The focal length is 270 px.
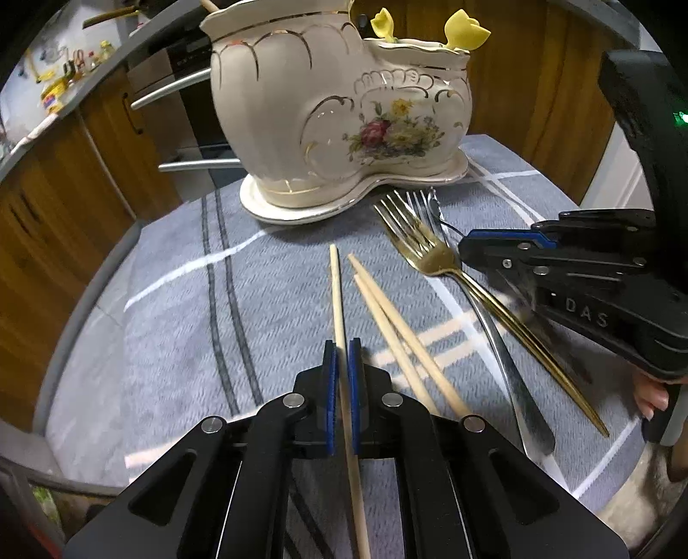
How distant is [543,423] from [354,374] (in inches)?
4.22

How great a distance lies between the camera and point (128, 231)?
90.9cm

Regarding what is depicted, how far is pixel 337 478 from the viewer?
93 mm

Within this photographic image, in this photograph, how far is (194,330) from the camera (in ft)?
0.456

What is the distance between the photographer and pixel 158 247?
0.603 ft

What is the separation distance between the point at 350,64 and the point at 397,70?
3.4 cm

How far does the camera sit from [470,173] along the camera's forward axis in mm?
214

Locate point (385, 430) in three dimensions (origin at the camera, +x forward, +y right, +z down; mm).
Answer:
(70, 12, 44)

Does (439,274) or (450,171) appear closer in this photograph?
(439,274)

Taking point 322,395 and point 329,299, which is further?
point 329,299

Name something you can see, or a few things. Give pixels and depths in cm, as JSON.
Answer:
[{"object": "white floral ceramic holder", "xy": [336, 107], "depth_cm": 10.8}, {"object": "grey-blue striped cloth", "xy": [171, 344], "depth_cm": 13.4}]

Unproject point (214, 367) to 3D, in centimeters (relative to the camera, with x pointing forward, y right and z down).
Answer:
(12.6, -7.0, 4.5)

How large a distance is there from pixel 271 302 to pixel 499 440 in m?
0.131

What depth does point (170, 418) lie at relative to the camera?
0.108m

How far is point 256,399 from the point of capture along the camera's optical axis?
117mm

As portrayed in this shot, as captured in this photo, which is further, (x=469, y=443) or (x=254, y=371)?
(x=254, y=371)

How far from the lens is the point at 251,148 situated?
0.408 ft

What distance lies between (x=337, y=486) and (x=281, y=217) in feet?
0.497
